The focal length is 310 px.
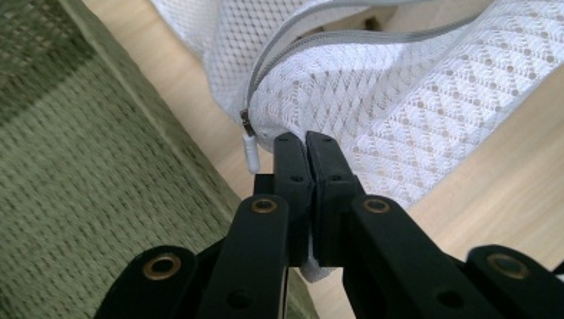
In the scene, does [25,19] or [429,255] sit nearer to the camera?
[429,255]

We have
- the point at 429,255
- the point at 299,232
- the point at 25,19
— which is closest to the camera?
the point at 429,255

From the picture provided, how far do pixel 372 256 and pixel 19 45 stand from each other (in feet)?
1.312

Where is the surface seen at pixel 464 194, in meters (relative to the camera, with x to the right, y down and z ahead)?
(0.194, 0.037, 0.329)

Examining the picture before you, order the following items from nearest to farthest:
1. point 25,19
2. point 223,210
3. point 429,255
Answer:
1. point 429,255
2. point 223,210
3. point 25,19

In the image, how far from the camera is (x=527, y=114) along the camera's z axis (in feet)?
1.105

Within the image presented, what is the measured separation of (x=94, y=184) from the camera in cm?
33.0

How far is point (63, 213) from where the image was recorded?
1.073 ft

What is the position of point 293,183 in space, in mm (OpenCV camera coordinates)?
(3, 7, 88)

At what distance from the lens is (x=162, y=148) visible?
332 mm

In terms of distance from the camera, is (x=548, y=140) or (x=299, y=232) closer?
(x=299, y=232)

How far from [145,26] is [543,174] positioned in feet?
1.525

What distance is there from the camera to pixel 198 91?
34.0cm

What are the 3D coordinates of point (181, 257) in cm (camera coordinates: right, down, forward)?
(-2.0, 2.0, 6.2)

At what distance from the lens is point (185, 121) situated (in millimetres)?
339

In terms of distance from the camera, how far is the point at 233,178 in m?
0.333

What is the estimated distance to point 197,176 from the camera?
0.215 metres

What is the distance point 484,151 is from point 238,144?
0.866 ft

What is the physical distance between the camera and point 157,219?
0.326m

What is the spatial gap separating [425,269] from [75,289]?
0.374 m

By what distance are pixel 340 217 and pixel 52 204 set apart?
35.6cm

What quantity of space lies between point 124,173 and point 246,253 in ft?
1.030

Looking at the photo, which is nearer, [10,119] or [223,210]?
[223,210]
